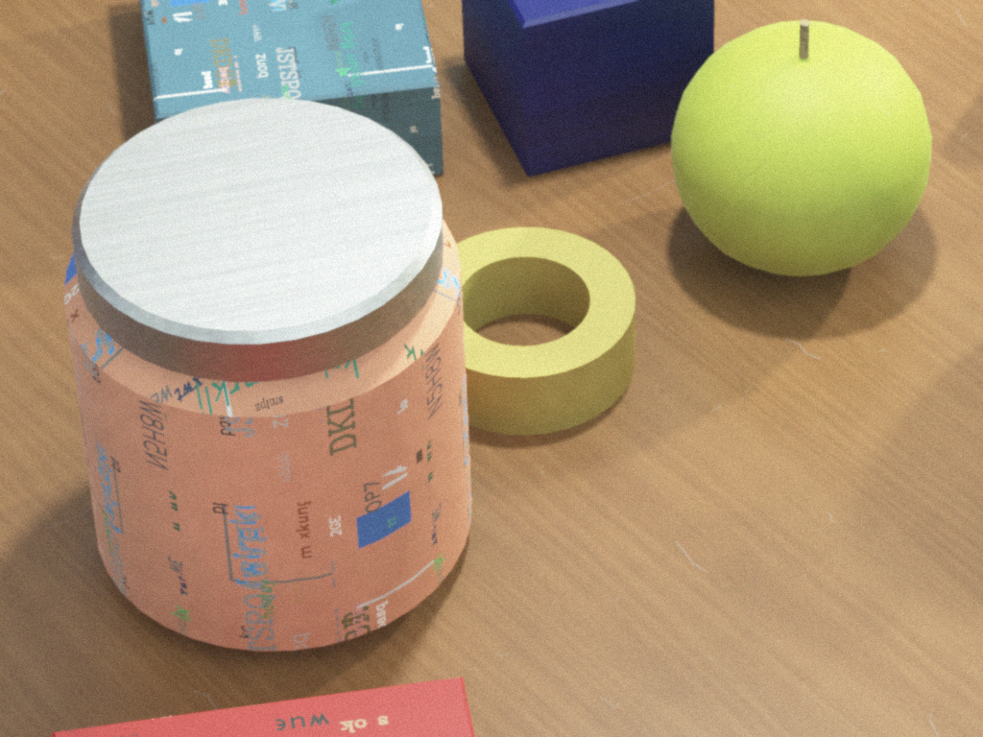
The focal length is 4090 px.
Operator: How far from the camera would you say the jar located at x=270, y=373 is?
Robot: 86.6 centimetres
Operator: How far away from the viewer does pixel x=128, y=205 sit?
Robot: 89.0 centimetres
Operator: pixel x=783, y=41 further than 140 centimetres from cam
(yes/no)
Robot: no
